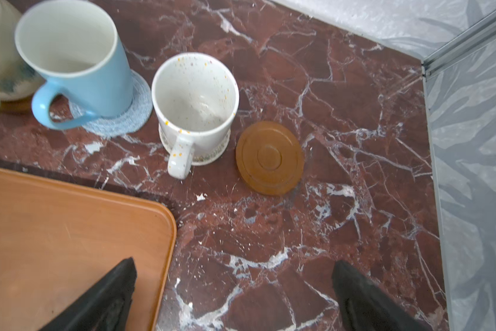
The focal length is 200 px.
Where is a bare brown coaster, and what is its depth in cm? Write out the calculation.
Location: (270, 157)
Endpoints: (269, 121), (269, 195)
Apparent size = 195 − 121 = 74 px
Physical size ≈ 10.9 cm
Depth = focal length × physical size ÷ apparent size = 200 × 10.9 ÷ 74 = 29.5 cm
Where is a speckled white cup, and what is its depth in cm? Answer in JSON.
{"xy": [194, 104], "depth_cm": 30.0}
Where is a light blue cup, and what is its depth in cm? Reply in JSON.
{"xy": [74, 55], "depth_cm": 24.0}
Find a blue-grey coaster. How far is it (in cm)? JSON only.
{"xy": [126, 120], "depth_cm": 28.3}
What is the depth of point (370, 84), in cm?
40.2
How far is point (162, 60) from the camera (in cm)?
32.7
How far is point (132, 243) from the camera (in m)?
0.245
